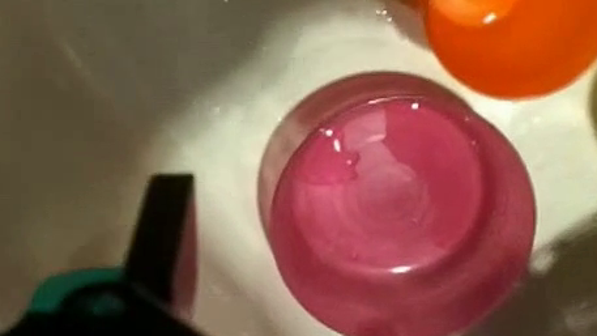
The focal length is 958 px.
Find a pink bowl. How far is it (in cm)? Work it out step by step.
Position in the image: (399, 214)
Edge pixels: (295, 114), (492, 312)
Span in the image = √((492 - 295)² + (312 - 114)²) = 279 px
Real span ≈ 13.0 cm
Distance from the camera = focal length × real span / span in the image = 958 × 13.0 / 279 = 44.6 cm
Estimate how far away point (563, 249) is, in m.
0.476
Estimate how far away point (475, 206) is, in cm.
46.3
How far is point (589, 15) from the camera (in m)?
0.372
